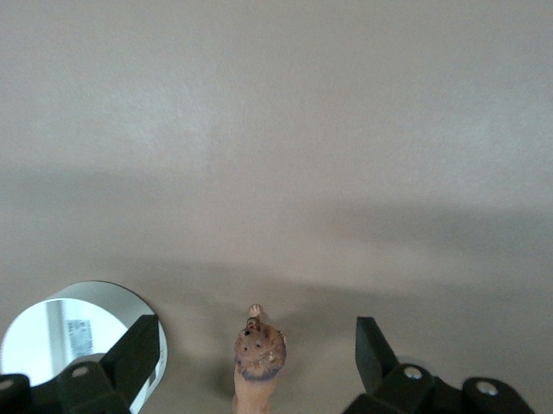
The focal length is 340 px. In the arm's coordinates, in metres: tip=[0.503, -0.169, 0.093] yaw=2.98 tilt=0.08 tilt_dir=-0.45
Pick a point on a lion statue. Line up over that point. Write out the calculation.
Lion statue: at (257, 355)
Spot straight below the gripper: (275, 281)
Offset right in the picture: about -0.005 m
Offset up in the picture: about -0.026 m
Picture right, in the arm's axes = (cos(yaw), sin(yaw)) = (cos(2.98), sin(2.98)) = (-0.987, 0.161)
Picture up, in the arm's axes = (-sin(yaw), cos(yaw)) = (-0.161, -0.987)
Move = offset right * picture right + offset up * picture up = -0.005 * (-0.987, 0.161) + (-0.026) * (-0.161, -0.987) = (0.009, 0.025) m
Target = tip + move = (0.503, -0.169) + (0.009, 0.025) = (0.512, -0.144) m
Distance to move = sqrt(0.009^2 + 0.025^2) = 0.027 m
Lined up to begin with (within 0.02 m)? 0.027 >= 0.02, so no
